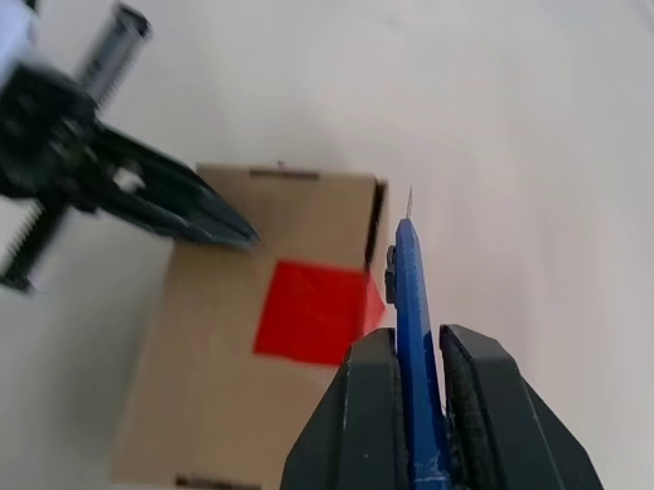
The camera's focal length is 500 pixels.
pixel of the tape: x=314, y=311
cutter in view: Yes
